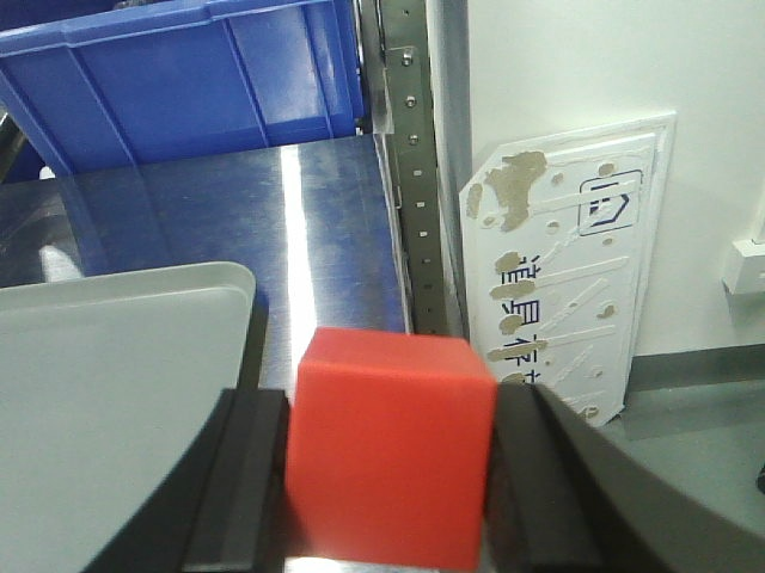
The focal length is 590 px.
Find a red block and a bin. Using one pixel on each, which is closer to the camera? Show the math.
Red block: pixel (391, 418), depth ≈ 9.3 cm
Bin: pixel (108, 88), depth ≈ 54.9 cm
Depths: 9.3 < 54.9
Closer: red block
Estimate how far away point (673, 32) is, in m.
0.771
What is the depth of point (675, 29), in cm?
76.8
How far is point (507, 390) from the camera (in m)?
0.107
